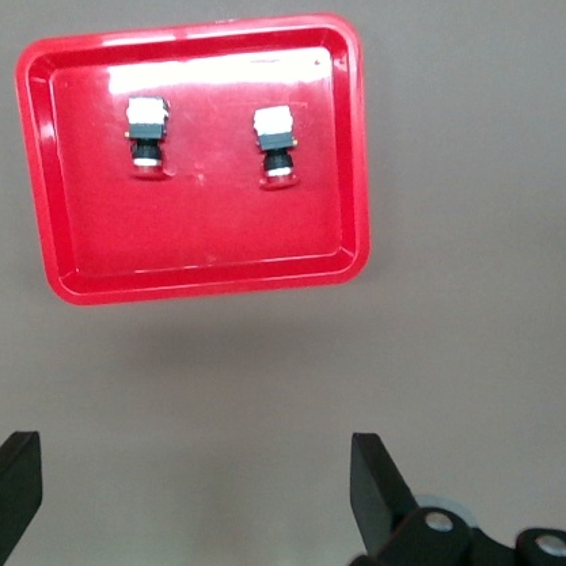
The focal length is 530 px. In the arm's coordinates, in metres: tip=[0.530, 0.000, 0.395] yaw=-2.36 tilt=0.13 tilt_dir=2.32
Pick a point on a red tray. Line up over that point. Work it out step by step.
Red tray: pixel (201, 230)
Going straight down, the gripper lands at: (222, 222)
Gap right in the picture ≈ -0.022 m
Gap up in the picture ≈ -0.008 m
Picture right, in the arm's axes = (cos(yaw), sin(yaw)) = (cos(-2.36), sin(-2.36)) = (-0.710, -0.704)
Picture up, in the arm's axes = (-sin(yaw), cos(yaw)) = (0.704, -0.710)
Move = gap right * picture right + gap up * picture up = -0.022 * (-0.710, -0.704) + (-0.008) * (0.704, -0.710) = (0.010, 0.021) m
New position = tip + move = (0.530, 0.000) + (0.010, 0.021) = (0.540, 0.021) m
Length of the move = sqrt(0.010^2 + 0.021^2) = 0.023 m
Lined up before the move (within 0.02 m)? 0.023 >= 0.02, so no
